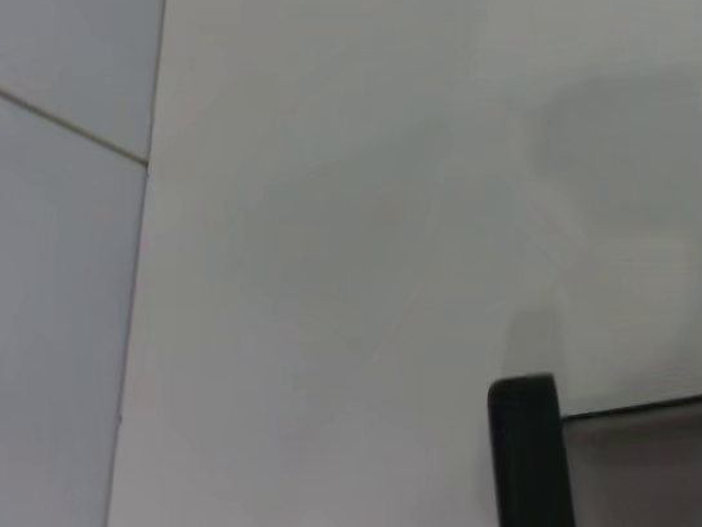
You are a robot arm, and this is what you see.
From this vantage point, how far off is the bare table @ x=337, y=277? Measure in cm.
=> 32.3 cm
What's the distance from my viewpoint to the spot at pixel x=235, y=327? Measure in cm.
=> 35.0 cm
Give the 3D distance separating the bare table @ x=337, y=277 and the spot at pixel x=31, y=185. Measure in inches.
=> 6.0 in
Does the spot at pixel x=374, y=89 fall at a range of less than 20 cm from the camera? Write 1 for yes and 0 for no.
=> 0
